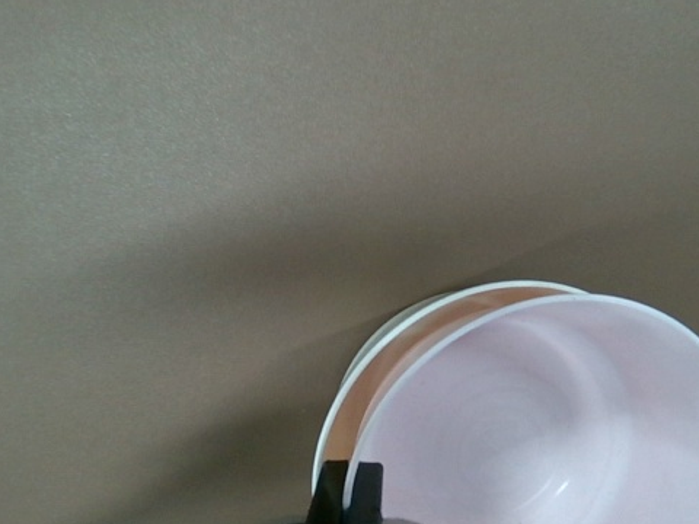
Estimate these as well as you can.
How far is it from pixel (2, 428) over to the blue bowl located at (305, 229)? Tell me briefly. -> I can't spot any blue bowl.
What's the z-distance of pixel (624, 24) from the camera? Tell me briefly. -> The z-distance from the camera to pixel (624, 24) is 7.5 in.
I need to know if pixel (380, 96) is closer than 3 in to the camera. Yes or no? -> no
